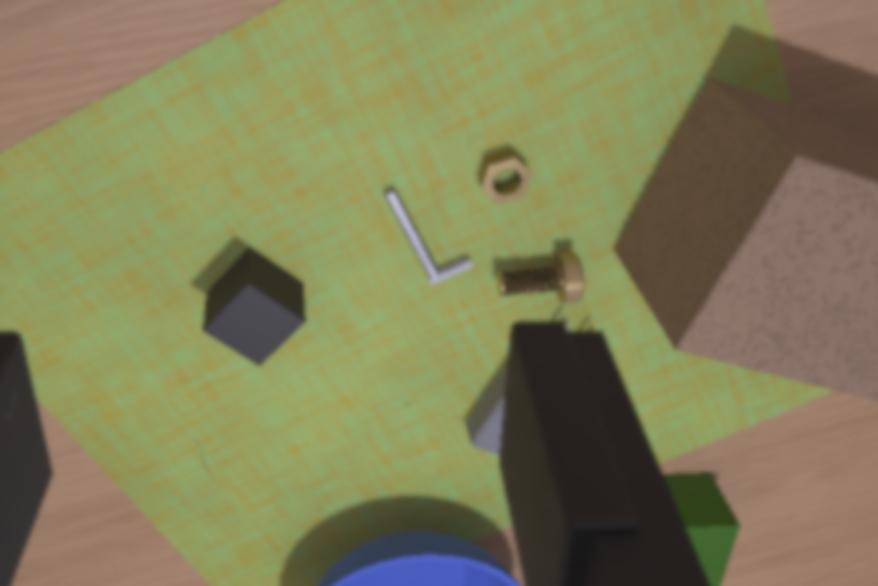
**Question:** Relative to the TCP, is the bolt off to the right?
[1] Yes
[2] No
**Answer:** [1]

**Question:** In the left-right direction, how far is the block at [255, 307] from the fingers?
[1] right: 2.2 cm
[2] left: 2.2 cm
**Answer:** [2]

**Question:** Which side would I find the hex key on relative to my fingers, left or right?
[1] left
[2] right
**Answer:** [2]

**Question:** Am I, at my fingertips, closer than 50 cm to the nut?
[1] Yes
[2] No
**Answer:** [1]

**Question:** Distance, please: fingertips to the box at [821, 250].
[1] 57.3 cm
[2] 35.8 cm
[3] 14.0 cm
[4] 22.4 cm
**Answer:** [4]

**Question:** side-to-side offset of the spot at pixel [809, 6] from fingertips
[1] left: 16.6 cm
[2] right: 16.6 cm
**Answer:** [2]

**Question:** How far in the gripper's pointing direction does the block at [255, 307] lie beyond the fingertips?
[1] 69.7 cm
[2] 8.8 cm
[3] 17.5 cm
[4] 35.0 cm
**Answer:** [3]

